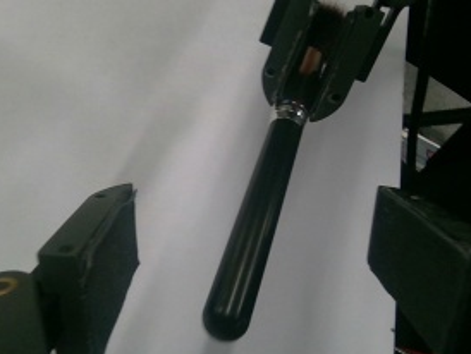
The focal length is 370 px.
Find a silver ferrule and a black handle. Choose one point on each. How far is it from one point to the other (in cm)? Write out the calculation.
Silver ferrule: pixel (291, 110), depth ≈ 13.0 cm
Black handle: pixel (236, 287), depth ≈ 8.9 cm
Gap in the image plane ≈ 5.7 cm
Depth gap = 13.0 - 8.9 = 4.1 cm
Distance = √(gap in the image plane² + depth gap²) = √(5.7² + 4.1²) = 7.0 cm
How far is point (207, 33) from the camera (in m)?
0.25
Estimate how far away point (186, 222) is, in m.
0.19
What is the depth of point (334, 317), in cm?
19.7
